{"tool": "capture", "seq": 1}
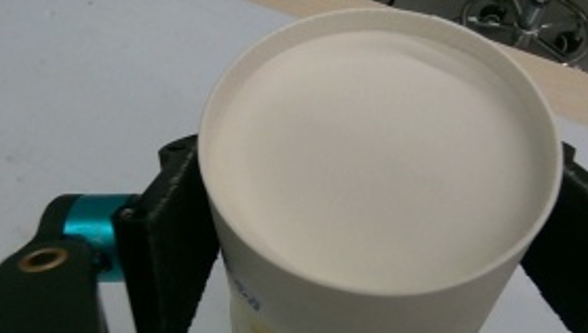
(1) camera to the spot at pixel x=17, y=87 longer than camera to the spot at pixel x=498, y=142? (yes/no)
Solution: Yes
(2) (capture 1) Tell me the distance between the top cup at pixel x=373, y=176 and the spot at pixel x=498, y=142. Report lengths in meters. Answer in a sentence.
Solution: The distance from the top cup at pixel x=373, y=176 to the spot at pixel x=498, y=142 is 0.026 m.
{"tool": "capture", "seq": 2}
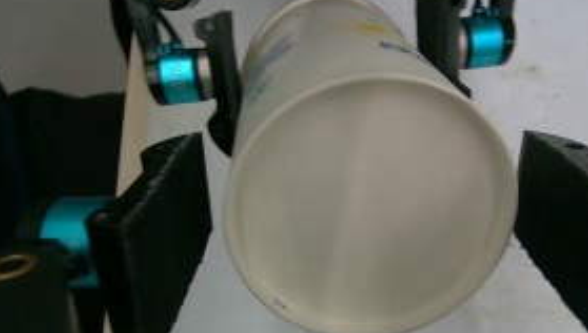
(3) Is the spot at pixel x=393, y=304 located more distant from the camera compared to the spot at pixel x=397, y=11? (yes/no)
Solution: No
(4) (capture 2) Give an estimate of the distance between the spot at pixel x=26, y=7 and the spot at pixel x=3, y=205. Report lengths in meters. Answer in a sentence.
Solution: The vector from the spot at pixel x=26, y=7 to the spot at pixel x=3, y=205 has a length of 1.050 m.
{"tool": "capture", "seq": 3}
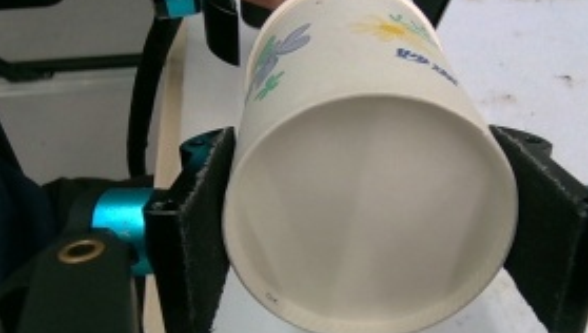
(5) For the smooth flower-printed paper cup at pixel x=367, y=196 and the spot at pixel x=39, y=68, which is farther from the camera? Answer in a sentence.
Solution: Of the smooth flower-printed paper cup at pixel x=367, y=196 and the spot at pixel x=39, y=68, the one sitting further away is the spot at pixel x=39, y=68.
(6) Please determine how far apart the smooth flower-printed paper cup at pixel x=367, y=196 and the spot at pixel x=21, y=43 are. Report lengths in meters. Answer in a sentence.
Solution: The real-world distance between the smooth flower-printed paper cup at pixel x=367, y=196 and the spot at pixel x=21, y=43 is approximately 1.799 m.
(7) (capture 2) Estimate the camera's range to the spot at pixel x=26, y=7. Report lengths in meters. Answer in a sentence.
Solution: The spot at pixel x=26, y=7 lies at roughly 1.160 m from the camera.
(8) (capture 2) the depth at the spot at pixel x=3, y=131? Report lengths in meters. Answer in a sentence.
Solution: In camera coordinates, the spot at pixel x=3, y=131 has a depth of 0.340 m.
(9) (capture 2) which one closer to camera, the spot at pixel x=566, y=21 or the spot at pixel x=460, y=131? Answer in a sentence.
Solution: Of the two, the spot at pixel x=566, y=21 and the spot at pixel x=460, y=131, the one nearest the camera is the spot at pixel x=460, y=131.
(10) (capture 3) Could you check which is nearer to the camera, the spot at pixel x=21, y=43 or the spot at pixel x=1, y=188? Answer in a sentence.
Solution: For the spot at pixel x=21, y=43 versus the spot at pixel x=1, y=188, closer to the camera is the spot at pixel x=1, y=188.
